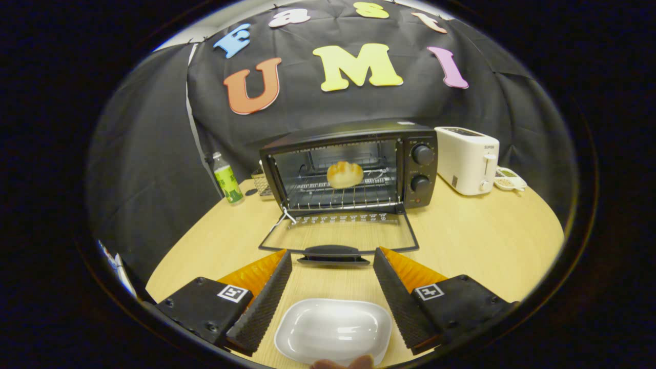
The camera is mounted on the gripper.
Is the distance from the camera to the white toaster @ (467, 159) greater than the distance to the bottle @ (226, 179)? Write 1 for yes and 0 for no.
0
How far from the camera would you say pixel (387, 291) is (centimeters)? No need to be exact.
10 centimeters
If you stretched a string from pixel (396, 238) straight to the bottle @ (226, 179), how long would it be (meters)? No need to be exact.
0.50 meters
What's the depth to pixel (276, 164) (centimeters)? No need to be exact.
32 centimeters
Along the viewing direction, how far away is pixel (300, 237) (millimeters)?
325 millimeters
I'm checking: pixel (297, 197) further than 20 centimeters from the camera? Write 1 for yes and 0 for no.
1
